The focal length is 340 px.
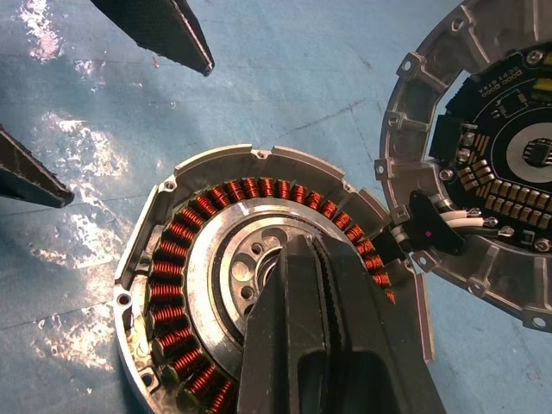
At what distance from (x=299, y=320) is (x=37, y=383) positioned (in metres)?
0.082

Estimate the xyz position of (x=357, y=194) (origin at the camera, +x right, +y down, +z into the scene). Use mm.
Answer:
(29, -5, 115)

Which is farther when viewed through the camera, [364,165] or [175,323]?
[364,165]

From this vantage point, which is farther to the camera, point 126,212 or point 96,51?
point 96,51

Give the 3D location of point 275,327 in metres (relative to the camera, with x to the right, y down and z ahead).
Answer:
(0.001, 0.023, 0.067)

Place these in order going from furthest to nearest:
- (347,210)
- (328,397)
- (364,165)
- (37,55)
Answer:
1. (364,165)
2. (37,55)
3. (347,210)
4. (328,397)

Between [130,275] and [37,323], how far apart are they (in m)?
0.034

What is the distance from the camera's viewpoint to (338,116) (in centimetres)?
20.5

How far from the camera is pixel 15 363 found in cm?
9.5

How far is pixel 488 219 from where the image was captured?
10.2 cm

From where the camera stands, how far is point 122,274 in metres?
0.096

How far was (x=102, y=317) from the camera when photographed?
109 mm

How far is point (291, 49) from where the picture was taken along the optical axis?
0.722ft

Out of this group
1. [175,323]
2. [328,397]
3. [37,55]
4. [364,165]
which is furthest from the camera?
[364,165]

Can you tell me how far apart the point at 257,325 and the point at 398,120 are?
0.089 m

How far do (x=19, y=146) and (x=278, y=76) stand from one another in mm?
148

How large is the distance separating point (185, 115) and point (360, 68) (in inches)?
5.64

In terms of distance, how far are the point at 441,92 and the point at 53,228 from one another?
5.45 inches

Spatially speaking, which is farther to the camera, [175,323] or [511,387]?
[511,387]

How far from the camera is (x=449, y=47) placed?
0.343ft

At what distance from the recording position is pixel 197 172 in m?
0.111

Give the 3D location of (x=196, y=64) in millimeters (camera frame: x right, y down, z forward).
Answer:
(-27, -52, 121)

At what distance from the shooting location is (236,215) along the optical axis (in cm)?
10.9
